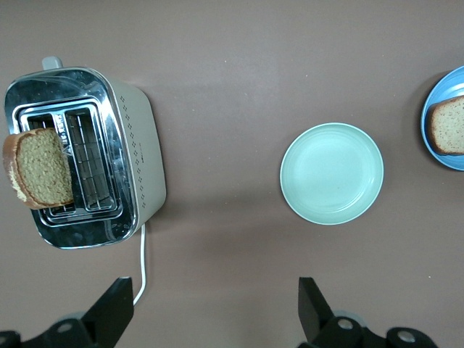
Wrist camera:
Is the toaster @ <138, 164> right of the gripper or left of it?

I'm going with left.

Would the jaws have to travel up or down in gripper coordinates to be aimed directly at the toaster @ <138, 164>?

You'd move up.

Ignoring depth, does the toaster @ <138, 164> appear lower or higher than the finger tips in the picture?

The toaster @ <138, 164> is higher in the picture.

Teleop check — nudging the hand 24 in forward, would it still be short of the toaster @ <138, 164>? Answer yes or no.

No

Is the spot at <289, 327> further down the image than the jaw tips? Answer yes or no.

Yes.

